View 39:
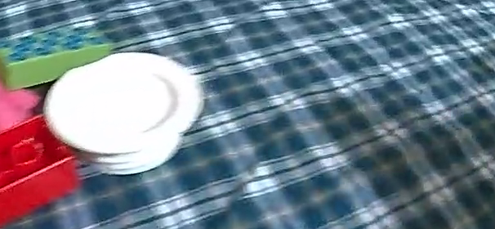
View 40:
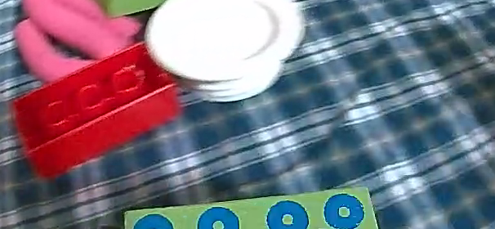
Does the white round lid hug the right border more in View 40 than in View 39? yes
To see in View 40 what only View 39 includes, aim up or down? up
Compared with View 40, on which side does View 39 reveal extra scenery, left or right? right
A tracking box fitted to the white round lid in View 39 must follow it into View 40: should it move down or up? up
